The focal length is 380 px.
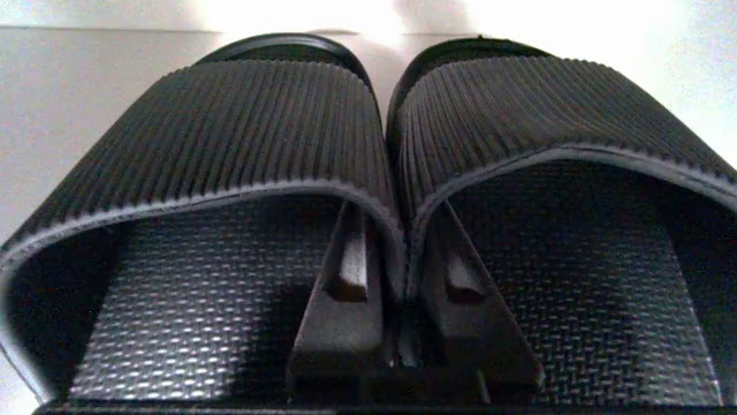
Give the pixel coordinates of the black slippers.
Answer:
(266,150)

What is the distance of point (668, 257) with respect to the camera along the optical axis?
0.490 ft

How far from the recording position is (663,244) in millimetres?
151
